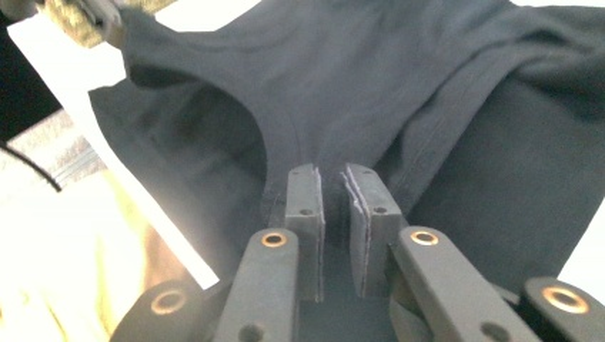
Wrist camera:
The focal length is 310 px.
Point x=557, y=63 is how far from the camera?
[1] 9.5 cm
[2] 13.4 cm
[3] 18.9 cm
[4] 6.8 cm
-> 3
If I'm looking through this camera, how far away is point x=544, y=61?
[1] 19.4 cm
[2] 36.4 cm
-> 1
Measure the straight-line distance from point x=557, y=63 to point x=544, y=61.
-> 0.7 cm
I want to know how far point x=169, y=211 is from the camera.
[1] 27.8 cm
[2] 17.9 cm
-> 2
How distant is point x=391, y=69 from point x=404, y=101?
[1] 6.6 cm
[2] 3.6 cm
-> 2
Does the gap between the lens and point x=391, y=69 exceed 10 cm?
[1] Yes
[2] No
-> 1
